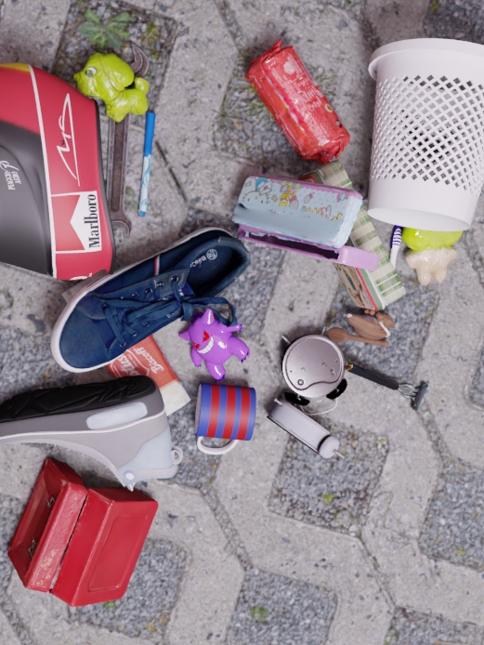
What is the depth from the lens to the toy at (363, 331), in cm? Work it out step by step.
Opposite edges: (326, 329), (389, 336)
Actual size parallel to the image plane ≈ 8.9 cm
Size in the image = √((389 - 326)² + (336 - 329)²) = 63 px
Focal length ≈ 850 px
Depth = focal length · actual size / size in the image = 850 · 8.9 / 63 = 120.1 cm
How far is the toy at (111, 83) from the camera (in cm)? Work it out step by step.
Opposite edges: (86, 62), (144, 113)
Actual size parallel to the image plane ≈ 10.3 cm
Size in the image = √((144 - 86)² + (113 - 62)²) = 77 px
Depth = focal length · actual size / size in the image = 850 · 10.3 / 77 = 113.7 cm
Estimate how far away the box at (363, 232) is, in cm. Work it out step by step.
Opposite edges: (320, 168), (384, 309)
Actual size parallel to the image plane ≈ 21.0 cm
Size in the image = √((384 - 320)² + (309 - 168)²) = 155 px
Depth = focal length · actual size / size in the image = 850 · 21.0 / 155 = 115.2 cm
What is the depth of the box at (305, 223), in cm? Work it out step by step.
Opposite edges: (237, 230), (378, 258)
Actual size parallel to the image plane ≈ 18.5 cm
Size in the image = √((378 - 237)² + (258 - 230)²) = 144 px
Depth = focal length · actual size / size in the image = 850 · 18.5 / 144 = 109.2 cm
